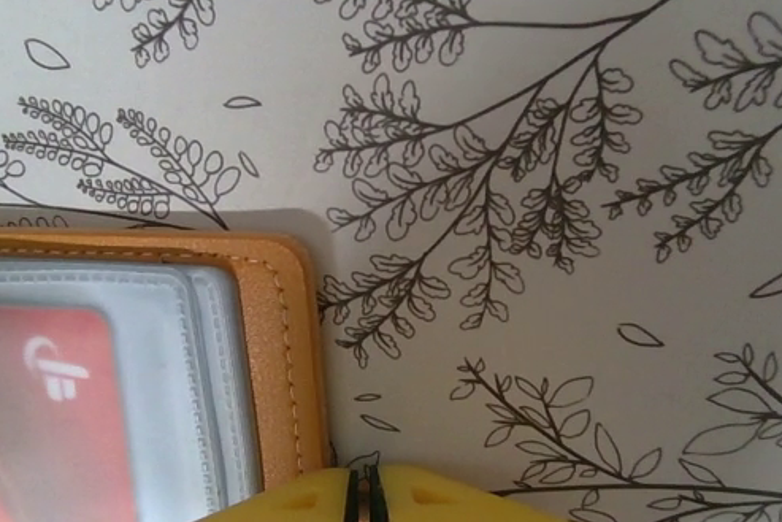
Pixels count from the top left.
The three-part move needed to put the fingertips on the red credit card at <0, 394> is 0.056 m to the left, 0.012 m up and 0.008 m forward.
